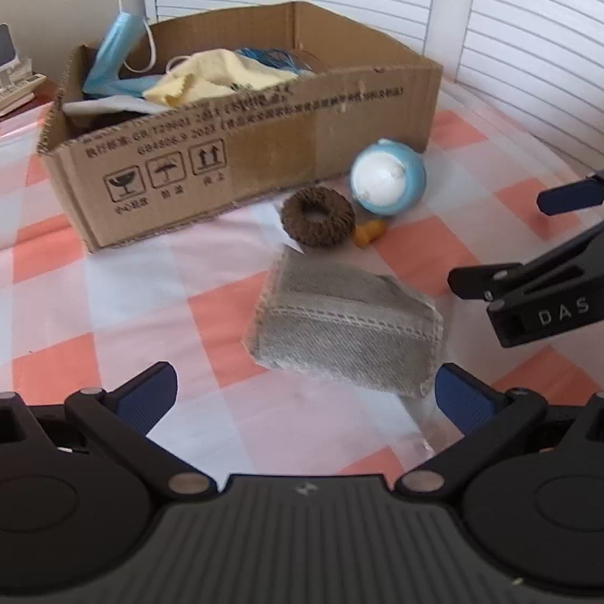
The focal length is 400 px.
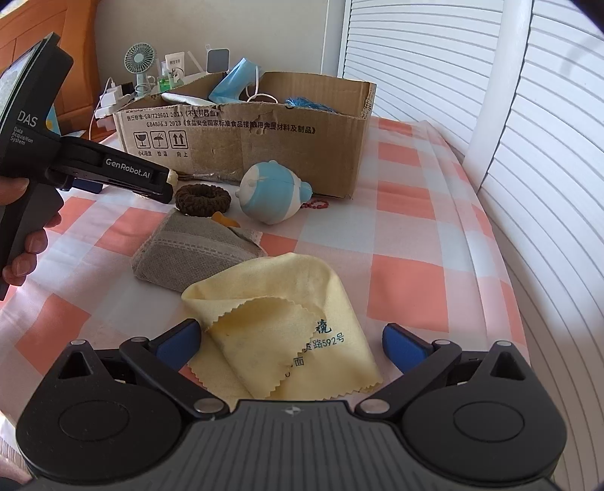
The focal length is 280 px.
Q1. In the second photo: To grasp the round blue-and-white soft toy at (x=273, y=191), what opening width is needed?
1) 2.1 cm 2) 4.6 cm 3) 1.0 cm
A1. 2

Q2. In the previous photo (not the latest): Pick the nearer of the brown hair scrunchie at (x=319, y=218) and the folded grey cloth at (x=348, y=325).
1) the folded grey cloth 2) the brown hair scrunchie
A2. 1

